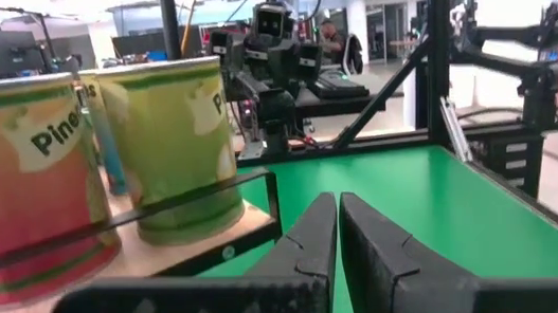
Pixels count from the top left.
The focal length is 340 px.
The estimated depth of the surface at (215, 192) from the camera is 189mm.
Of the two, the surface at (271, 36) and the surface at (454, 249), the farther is the surface at (271, 36).
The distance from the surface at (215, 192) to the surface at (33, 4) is 5862mm.
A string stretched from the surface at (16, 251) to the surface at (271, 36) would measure 490mm.
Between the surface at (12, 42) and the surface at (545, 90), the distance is 4793mm.
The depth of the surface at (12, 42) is 3856mm.
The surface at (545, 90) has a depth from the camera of 720mm.
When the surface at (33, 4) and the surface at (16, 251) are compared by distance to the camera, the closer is the surface at (16, 251).
